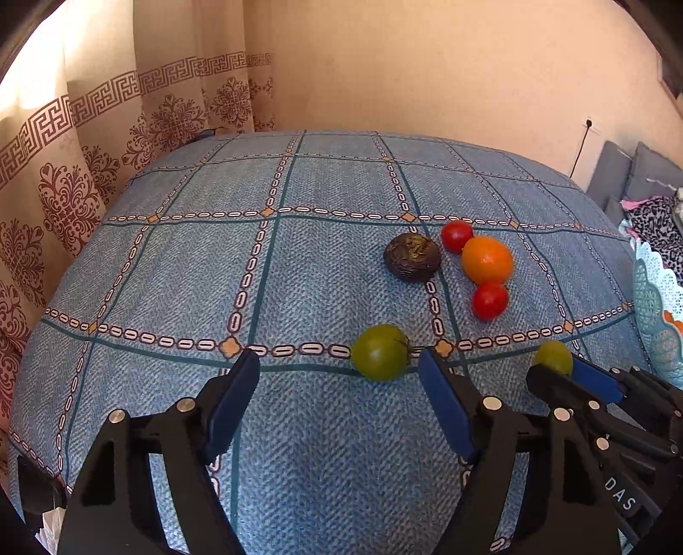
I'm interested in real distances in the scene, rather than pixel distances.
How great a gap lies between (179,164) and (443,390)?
40.7cm

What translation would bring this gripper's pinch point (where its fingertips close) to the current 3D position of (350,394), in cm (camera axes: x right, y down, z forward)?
(0.6, 2.3, -0.3)

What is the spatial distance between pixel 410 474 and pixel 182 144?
24.88 inches

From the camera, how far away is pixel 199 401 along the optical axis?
0.070 meters

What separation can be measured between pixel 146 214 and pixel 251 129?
1.707 feet

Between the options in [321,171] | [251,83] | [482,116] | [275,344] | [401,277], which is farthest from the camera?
[482,116]

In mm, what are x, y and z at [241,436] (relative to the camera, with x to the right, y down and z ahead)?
(-48, 77, 107)

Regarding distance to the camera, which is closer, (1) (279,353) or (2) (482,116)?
(1) (279,353)

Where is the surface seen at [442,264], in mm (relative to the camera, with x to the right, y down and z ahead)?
(80, -14, 193)

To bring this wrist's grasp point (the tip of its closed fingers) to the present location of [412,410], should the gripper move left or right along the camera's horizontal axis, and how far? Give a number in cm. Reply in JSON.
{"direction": "right", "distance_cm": 3.8}

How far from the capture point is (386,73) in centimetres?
74.8

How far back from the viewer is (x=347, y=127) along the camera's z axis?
931mm

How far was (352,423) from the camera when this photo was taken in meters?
0.117

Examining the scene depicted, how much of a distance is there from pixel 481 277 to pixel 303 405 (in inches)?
5.53

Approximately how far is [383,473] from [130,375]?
6.11 inches

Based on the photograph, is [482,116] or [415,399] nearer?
[415,399]

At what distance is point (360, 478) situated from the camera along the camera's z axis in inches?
3.87

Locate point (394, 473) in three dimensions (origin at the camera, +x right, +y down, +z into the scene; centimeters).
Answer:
(2.7, 9.2, 10.0)

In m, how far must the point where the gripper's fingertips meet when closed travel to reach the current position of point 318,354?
0.014

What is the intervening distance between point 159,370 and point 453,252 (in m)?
0.227

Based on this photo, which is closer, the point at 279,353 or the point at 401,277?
the point at 279,353

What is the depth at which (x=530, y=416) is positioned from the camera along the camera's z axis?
0.062m

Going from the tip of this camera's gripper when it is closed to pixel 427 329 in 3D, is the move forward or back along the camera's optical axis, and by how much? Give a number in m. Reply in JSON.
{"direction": "forward", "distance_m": 0.025}

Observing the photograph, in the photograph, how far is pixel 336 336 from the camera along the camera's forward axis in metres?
0.146

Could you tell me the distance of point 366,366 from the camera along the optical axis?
12.3 cm

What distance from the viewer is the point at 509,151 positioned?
90.9 centimetres

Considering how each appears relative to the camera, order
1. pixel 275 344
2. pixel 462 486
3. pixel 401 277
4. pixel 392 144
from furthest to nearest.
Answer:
pixel 392 144 > pixel 401 277 > pixel 275 344 > pixel 462 486
